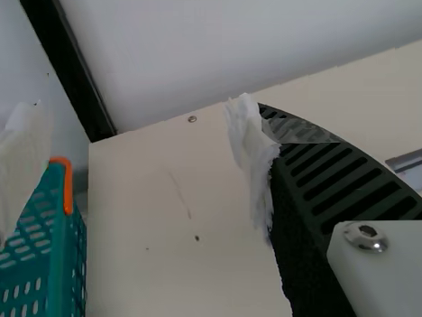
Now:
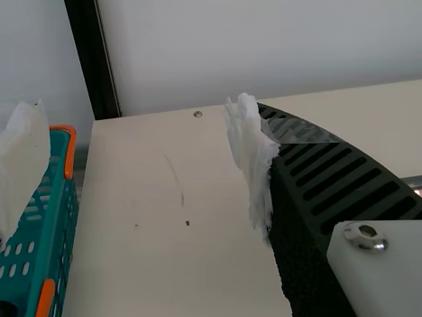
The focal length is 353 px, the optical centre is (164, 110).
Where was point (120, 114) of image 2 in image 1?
[115, 132]
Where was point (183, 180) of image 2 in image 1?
[187, 192]
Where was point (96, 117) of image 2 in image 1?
[91, 140]
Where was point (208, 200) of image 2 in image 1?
[215, 210]
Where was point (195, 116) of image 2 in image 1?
[189, 121]
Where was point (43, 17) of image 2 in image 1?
[18, 49]
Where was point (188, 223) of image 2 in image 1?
[197, 238]
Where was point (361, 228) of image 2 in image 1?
on the gripper
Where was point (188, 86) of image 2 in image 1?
[178, 90]
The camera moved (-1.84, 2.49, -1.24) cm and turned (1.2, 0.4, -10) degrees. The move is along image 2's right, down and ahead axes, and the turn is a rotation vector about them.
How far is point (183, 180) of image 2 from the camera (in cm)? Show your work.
In image 1: (187, 192)
Lens distortion: small
With the camera's turn undone = (187, 192) rotated by (-1.2, -0.4, 10) degrees = (169, 202)
Shift in y = 202 - 180 = 22 px
Pixels from centre = 202 - 110 = 92 px
Depth = (focal length * move down - pixels from centre * move ahead) / shift = (353 * 2.49 - 92 * (-1.24)) / 22 = (878.97 - (-114.08)) / 22 = 993.05 / 22 = 45.1 cm
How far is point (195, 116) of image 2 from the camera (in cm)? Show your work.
In image 1: (189, 121)
Lens distortion: small
With the camera's turn undone = (189, 121) rotated by (-1.2, -0.4, 10) degrees = (184, 132)
Shift in y = 132 - 116 = 16 px
Pixels from centre = 132 - 110 = 22 px
Depth = (focal length * move down - pixels from centre * move ahead) / shift = (353 * 2.49 - 22 * (-1.24)) / 16 = (878.97 - (-27.28)) / 16 = 906.25 / 16 = 56.6 cm
